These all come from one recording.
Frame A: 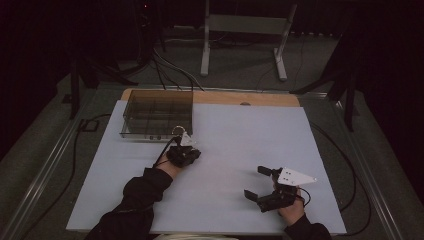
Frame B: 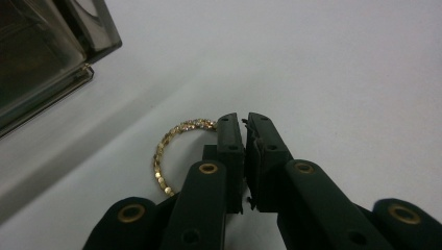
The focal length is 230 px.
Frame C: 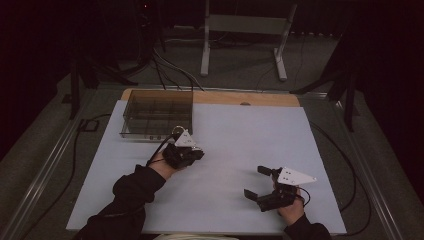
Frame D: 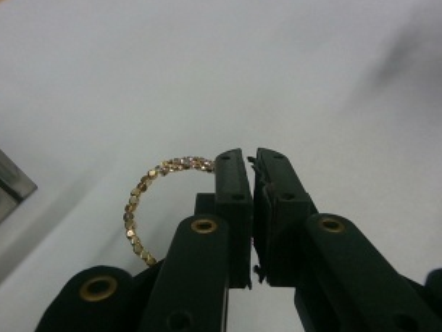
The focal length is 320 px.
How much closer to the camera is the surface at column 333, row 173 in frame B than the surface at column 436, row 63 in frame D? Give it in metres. 0.140 m.
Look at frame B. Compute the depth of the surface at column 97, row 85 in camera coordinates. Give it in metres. Approx. 0.129 m.
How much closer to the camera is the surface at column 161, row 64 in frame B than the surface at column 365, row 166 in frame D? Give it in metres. 0.061 m.
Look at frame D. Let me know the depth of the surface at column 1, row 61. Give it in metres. Approx. 0.243 m.
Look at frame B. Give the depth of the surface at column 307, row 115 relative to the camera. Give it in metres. Approx. 0.124 m.
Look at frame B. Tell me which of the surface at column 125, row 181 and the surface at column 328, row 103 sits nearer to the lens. The surface at column 125, row 181.
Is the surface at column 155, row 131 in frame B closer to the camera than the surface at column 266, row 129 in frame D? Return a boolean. True
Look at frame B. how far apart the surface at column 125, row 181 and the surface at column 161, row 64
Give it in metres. Approx. 0.072 m.
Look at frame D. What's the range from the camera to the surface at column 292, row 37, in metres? Approx. 0.263 m.
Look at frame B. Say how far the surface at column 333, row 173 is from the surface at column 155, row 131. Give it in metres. Approx. 0.090 m.
